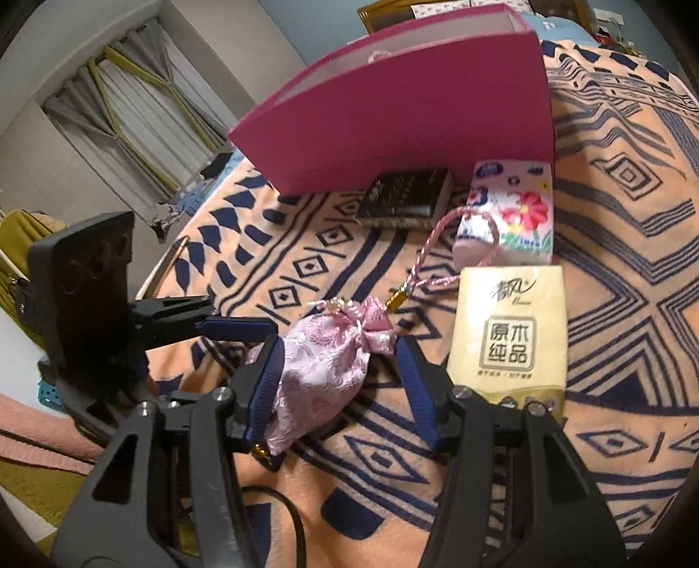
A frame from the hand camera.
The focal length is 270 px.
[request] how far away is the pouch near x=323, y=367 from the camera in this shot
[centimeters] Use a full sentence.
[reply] Judging by eye, the pouch near x=323, y=367 is 11.8 cm from the camera.
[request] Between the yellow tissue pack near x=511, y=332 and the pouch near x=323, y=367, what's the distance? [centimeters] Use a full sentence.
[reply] From the yellow tissue pack near x=511, y=332 to the pouch near x=323, y=367 it is 8.4 cm.
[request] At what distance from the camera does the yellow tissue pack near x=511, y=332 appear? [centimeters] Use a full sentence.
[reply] The depth at the yellow tissue pack near x=511, y=332 is 9.0 cm.
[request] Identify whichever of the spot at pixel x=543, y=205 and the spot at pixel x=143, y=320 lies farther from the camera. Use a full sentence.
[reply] In this photo, of the spot at pixel x=543, y=205 and the spot at pixel x=143, y=320, the more distant one is the spot at pixel x=143, y=320.
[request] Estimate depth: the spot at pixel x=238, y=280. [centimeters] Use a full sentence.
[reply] The camera is separated from the spot at pixel x=238, y=280 by 26.3 cm.
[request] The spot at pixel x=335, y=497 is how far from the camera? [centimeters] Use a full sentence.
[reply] From the lens, the spot at pixel x=335, y=497 is about 10.1 cm away.
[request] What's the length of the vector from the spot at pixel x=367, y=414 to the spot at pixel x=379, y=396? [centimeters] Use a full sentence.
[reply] Measured point to point, the spot at pixel x=367, y=414 and the spot at pixel x=379, y=396 are 1.2 cm apart.
